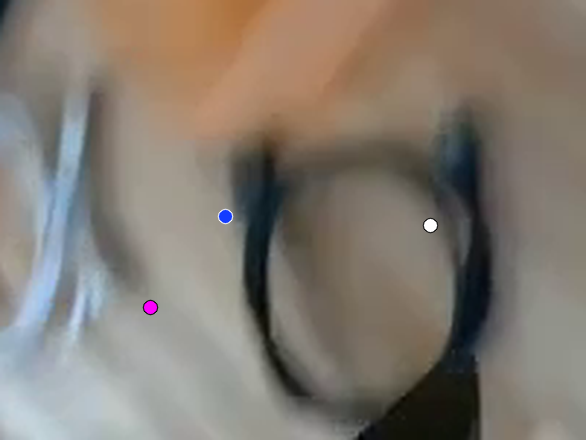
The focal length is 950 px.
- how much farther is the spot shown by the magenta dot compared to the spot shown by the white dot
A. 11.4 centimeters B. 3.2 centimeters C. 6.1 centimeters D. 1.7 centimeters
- A.
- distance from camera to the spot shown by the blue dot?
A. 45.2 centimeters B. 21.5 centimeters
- A.
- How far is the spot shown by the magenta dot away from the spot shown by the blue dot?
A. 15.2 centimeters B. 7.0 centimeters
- B.
